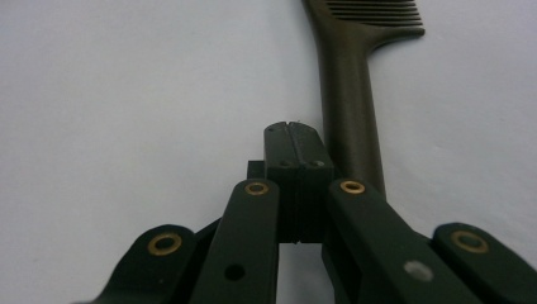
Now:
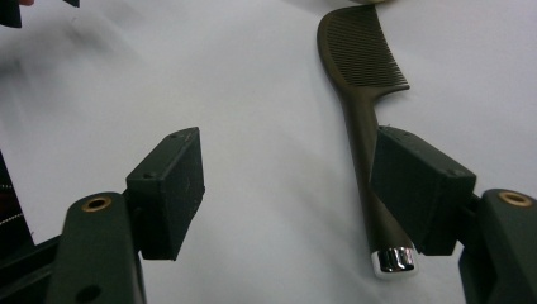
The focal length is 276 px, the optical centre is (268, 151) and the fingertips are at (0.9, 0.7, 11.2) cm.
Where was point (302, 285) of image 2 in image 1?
out of view
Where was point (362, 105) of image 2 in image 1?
[348, 57]
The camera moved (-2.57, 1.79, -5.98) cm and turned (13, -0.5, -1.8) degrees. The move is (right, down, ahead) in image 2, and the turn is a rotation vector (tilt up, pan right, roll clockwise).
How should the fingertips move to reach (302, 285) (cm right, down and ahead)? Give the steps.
In image 1: out of view, so can't triangulate
Estimated depth ≈ 13.8 cm
Right of the camera = (x − centre x) × depth / focal length = (302 − 268) × 13.8 / 276 = 1.7 cm
Down from the camera = (y − centre y) × depth / focal length = (285 − 151) × 13.8 / 276 = 6.7 cm
Offset = (right, down, depth) − fingertips = (1.7, 6.7, 13.8) − (0.9, 0.7, 11.2) = (0.8, 6.0, 2.6) cm
Between the fingers? no
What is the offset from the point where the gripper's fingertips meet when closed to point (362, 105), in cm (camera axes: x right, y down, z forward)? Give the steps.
In image 1: (348, 57)
Lens distortion: small
With the camera's turn undone = (348, 57) rotated by (-13, 0.5, 1.8) degrees = (349, 125)
Shift in y = 125 − 105 = 20 px
Pixels from centre = 125 − 151 = -26 px
Depth = (focal length × move down − pixels from centre × move ahead) / shift = (276 × 1.79 − (-26) × (-5.98)) / 20 = (494.04 − 155.48) / 20 = 338.56 / 20 = 16.9 cm
Right of the camera = (x − centre x) × depth / focal length = (362 − 268) × 16.9 / 276 = 5.8 cm
Down from the camera = (y − centre y) × depth / focal length = (105 − 151) × 16.9 / 276 = -2.8 cm
Offset = (right, down, depth) − fingertips = (5.8, -2.8, 16.9) − (0.9, 0.7, 11.2) = (4.9, -3.5, 5.7) cm
Between the fingers? no
